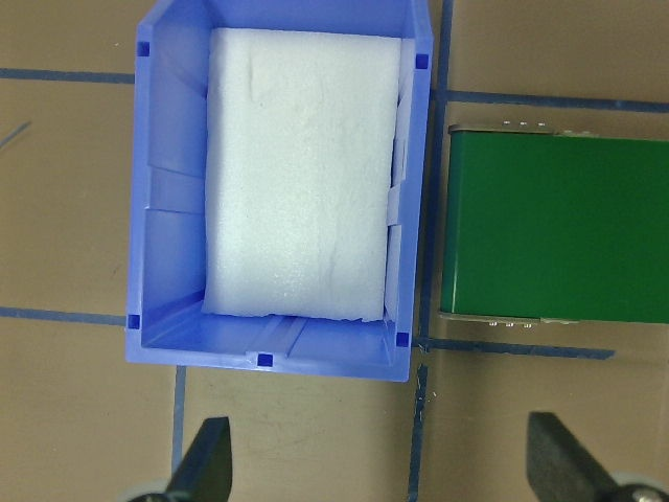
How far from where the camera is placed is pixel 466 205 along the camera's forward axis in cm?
39.1

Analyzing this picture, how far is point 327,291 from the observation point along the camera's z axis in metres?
0.44

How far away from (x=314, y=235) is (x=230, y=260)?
7.9 cm

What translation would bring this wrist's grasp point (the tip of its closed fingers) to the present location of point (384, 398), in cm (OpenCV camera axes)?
(3.4, 8.6, 31.5)

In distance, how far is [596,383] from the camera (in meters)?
0.47

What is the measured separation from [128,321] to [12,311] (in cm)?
23.4

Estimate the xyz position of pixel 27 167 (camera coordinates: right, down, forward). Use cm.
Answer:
(-30.6, -8.4, 47.8)

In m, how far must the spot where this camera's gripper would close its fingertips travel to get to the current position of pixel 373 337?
0.24

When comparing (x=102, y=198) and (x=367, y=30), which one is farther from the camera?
(x=102, y=198)

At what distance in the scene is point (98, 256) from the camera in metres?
0.48

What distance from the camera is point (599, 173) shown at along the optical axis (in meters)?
0.39

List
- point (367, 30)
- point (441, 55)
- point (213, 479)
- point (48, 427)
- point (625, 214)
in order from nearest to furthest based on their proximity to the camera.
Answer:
point (213, 479)
point (625, 214)
point (367, 30)
point (441, 55)
point (48, 427)

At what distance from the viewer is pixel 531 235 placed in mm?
389

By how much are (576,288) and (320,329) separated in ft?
0.69

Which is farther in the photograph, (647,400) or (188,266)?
(647,400)

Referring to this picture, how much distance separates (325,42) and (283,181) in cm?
12.8

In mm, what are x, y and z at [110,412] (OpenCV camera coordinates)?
(-229, 161, 488)

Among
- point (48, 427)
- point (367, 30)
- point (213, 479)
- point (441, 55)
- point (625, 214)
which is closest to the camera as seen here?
point (213, 479)

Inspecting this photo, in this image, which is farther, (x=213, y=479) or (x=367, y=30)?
(x=367, y=30)

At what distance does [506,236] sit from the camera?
15.36 inches

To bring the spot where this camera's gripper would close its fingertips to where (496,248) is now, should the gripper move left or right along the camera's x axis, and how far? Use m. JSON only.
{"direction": "right", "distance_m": 0.115}

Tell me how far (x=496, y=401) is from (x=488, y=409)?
1.1cm

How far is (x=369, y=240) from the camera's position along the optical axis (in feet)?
1.43

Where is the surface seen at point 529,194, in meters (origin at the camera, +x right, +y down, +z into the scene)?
(0.154, -0.047, 0.388)

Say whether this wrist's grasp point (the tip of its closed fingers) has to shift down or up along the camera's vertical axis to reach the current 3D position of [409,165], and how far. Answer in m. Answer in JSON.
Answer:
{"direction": "up", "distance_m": 0.116}

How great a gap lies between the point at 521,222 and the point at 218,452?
0.32 metres

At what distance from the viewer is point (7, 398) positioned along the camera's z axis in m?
0.49
